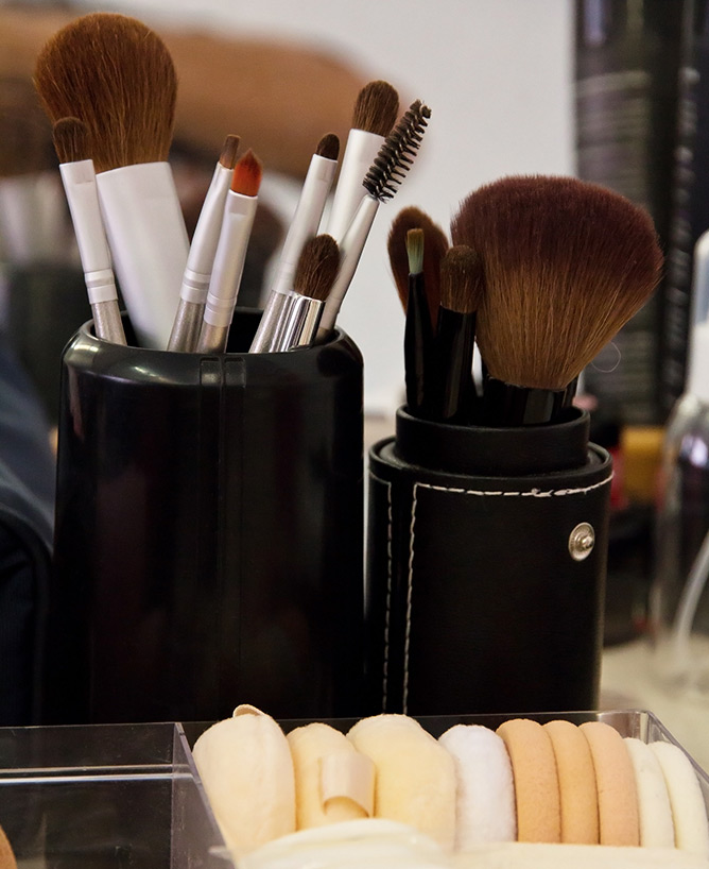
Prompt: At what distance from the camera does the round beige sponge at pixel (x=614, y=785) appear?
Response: 16.0 inches.

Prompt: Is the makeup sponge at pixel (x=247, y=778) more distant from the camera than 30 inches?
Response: No.

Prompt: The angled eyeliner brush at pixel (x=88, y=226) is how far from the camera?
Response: 17.8 inches.

